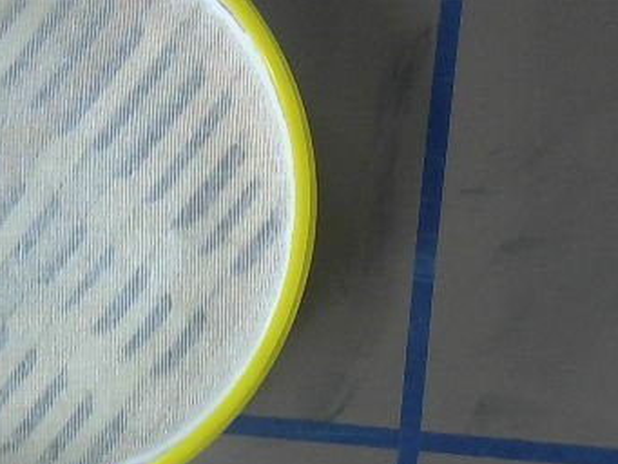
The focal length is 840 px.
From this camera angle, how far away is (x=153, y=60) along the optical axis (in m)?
0.309

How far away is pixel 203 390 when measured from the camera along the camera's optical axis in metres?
0.305

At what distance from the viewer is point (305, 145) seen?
27.8 centimetres

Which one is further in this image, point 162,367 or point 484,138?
point 484,138

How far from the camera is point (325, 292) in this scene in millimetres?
399

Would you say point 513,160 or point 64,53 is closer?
point 64,53

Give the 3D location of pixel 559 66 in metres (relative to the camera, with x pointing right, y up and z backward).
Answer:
(0.115, 0.076, -0.401)

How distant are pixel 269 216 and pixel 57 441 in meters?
0.116

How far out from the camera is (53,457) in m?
0.303

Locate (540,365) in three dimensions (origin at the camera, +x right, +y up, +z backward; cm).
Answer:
(11.0, -6.3, -40.2)

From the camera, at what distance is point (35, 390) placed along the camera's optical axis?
0.307 metres

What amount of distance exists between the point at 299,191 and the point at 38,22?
4.72 inches

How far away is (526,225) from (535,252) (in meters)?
0.014

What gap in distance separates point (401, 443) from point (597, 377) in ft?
0.319

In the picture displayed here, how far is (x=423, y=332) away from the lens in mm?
400

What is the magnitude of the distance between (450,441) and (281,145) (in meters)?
0.180

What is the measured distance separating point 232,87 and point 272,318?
8.6cm

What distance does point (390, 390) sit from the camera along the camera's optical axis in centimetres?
40.0

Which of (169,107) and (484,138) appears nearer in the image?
(169,107)

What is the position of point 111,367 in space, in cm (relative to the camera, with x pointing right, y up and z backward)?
(-7.4, -5.1, -30.8)

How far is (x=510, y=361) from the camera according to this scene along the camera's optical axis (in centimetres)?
40.1
